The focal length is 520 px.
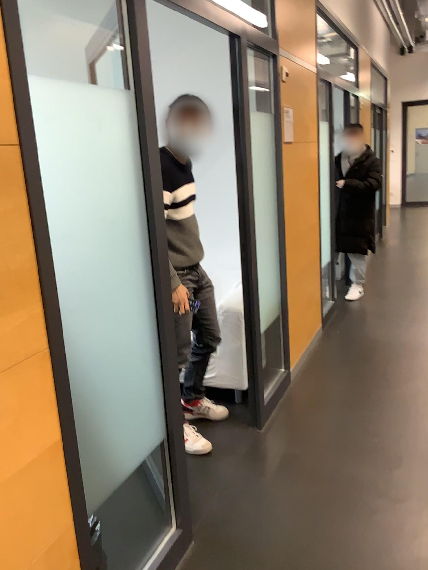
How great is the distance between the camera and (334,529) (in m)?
2.15

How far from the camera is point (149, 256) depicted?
1830 mm

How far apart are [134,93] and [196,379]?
1.82 m

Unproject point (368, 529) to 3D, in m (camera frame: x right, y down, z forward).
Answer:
(0.62, 0.98, 2.14)

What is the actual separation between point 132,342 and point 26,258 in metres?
0.60

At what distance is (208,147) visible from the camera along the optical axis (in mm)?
3807

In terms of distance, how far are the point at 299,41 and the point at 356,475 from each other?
9.56 feet

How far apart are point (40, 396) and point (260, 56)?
2481 mm

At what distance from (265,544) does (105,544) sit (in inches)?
24.5

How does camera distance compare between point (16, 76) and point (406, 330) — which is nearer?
point (16, 76)

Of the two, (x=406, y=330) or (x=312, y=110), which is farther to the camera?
(x=406, y=330)

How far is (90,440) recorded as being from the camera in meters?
1.56

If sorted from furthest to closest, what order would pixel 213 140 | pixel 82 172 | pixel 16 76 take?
pixel 213 140
pixel 82 172
pixel 16 76

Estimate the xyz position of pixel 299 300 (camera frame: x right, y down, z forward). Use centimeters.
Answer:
(63, 11, 384)

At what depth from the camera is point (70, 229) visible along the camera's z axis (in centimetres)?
144

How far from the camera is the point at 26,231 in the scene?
124 centimetres

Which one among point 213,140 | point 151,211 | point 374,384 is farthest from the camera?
point 213,140

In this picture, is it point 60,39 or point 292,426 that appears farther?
point 60,39

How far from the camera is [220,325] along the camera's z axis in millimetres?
3302

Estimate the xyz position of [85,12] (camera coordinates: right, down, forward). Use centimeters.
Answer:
(-99, -211, 398)

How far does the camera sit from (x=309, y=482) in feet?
8.05

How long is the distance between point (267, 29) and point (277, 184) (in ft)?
2.97

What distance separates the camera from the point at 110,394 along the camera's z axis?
5.42 ft
